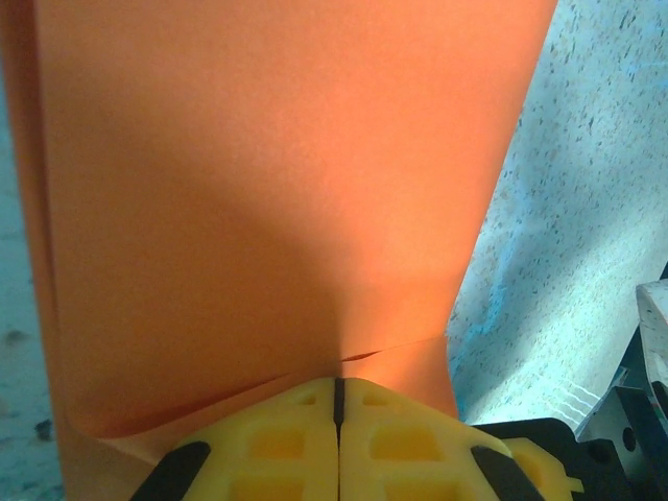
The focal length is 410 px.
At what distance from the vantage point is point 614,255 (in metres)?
0.249

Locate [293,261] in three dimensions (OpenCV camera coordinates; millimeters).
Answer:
(-7, 2, 71)

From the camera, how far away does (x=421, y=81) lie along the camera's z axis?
0.075m

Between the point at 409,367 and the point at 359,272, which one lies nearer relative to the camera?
the point at 359,272

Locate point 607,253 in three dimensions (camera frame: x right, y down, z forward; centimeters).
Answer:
(15.9, 0.2, 23.4)

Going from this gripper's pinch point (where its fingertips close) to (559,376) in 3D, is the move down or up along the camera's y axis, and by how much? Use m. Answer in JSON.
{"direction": "down", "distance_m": 0.050}

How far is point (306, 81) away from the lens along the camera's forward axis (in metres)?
0.059

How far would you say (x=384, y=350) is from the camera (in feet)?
0.337

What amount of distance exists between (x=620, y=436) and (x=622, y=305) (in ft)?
0.882

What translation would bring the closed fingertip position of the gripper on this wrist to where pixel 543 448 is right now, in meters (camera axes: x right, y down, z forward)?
(0.061, 0.025, 0.027)

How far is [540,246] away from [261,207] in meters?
0.129

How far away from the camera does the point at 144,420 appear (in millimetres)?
63

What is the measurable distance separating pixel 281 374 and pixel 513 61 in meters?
0.086

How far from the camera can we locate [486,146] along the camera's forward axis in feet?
0.322

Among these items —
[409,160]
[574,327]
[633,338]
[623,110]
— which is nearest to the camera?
[409,160]

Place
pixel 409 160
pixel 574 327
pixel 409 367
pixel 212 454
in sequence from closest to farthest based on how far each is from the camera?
1. pixel 212 454
2. pixel 409 160
3. pixel 409 367
4. pixel 574 327

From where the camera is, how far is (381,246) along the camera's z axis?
0.085 metres

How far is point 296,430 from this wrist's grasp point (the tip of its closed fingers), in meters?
0.025

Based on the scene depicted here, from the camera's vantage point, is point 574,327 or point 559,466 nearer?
point 559,466

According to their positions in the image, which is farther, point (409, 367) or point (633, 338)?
point (633, 338)

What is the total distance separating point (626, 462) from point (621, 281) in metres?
0.222

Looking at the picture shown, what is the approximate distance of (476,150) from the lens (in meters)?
0.096

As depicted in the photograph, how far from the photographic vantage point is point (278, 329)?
0.075 m

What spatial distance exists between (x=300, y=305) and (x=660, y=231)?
377 millimetres

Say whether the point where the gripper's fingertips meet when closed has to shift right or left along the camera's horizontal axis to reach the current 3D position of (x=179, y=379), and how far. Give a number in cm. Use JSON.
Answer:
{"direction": "left", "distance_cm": 2.6}

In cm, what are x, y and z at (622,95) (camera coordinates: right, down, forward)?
(11.2, -6.0, 15.6)

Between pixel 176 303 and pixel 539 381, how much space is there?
235mm
